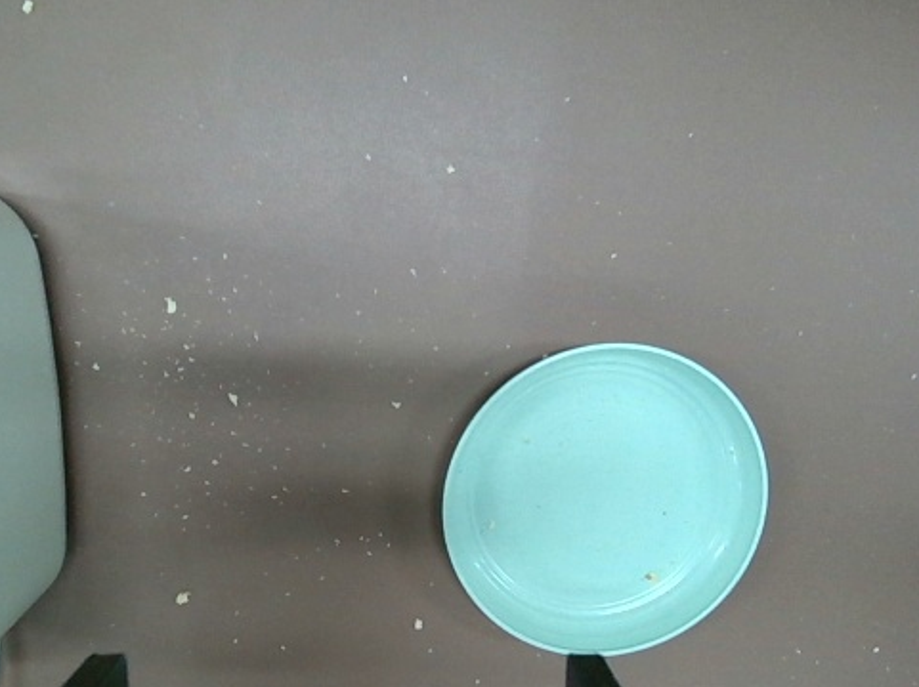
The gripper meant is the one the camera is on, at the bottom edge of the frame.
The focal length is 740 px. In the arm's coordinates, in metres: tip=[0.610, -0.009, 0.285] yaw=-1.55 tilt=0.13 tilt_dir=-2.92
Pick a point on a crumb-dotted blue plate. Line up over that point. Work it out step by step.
Crumb-dotted blue plate: at (604, 510)
Spot straight below the gripper: (366, 390)
Offset right in the image ~ 0.148 m
Offset up in the image ~ -0.081 m
Image right, in the arm's axes = (cos(yaw), sin(yaw)) = (cos(-1.55), sin(-1.55)) = (0.021, -1.000)
Image up, in the arm's axes = (-sin(yaw), cos(yaw)) = (1.000, 0.021)
Move = offset right * image right + offset up * image up = 0.148 * (0.021, -1.000) + (-0.081) * (1.000, 0.021) = (-0.078, -0.150) m
Target = tip + move = (0.610, -0.009) + (-0.078, -0.150) = (0.532, -0.159) m
Distance to move = sqrt((-0.078)**2 + (-0.150)**2) = 0.169 m
Lined up before the move (within 0.02 m)? 0.169 >= 0.02, so no
